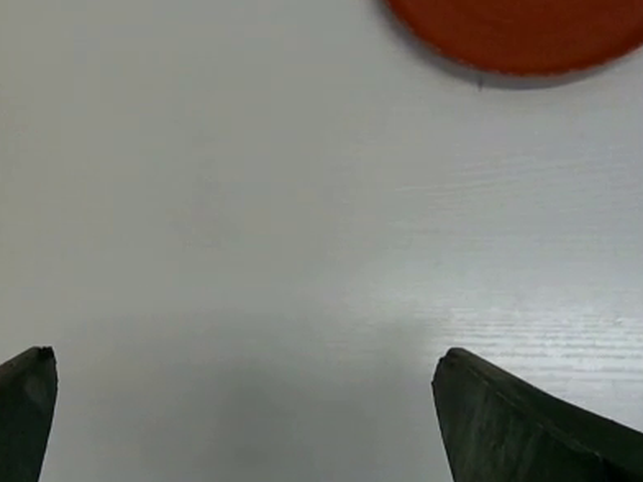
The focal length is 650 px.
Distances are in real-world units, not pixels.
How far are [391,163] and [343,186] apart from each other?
0.027 metres

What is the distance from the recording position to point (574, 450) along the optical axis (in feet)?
0.292

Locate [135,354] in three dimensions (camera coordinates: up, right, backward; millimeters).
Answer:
(-62, -101, -340)

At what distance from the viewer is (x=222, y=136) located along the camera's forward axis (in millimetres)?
358

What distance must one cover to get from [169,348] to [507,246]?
182 mm

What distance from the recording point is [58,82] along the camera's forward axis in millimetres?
375

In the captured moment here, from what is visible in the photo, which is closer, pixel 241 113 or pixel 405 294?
pixel 405 294

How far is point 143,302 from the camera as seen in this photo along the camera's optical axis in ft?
1.132

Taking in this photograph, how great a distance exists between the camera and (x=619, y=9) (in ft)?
1.134

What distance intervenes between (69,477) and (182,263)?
0.433ft

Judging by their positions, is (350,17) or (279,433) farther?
(350,17)

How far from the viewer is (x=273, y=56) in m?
0.363

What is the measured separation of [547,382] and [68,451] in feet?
0.820

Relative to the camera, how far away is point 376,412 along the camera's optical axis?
0.322m

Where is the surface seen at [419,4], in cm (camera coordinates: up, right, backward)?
(12.7, 5.1, -35.8)

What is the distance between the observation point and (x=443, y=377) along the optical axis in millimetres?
146

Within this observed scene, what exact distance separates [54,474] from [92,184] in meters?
0.163

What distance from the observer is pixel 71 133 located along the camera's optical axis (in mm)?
368

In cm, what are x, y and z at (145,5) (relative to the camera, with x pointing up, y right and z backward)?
(13.9, -10.4, -37.7)

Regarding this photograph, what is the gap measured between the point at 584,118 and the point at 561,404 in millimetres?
261
